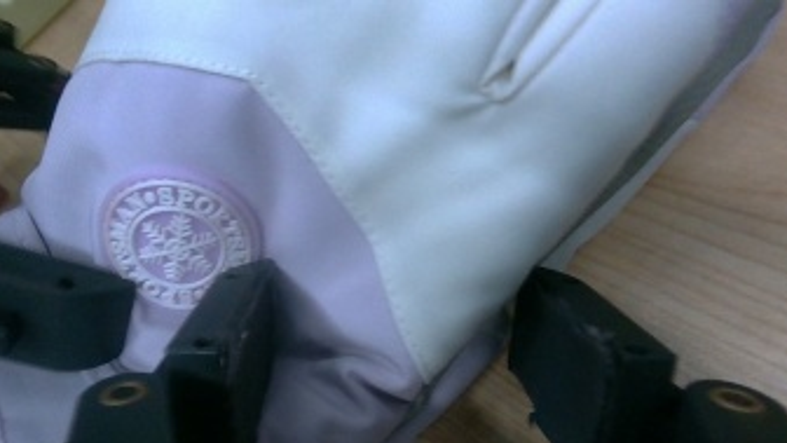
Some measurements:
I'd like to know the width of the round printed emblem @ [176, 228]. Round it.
Maybe 2 cm.
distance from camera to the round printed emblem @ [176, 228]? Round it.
Roughly 9 cm from the viewpoint.
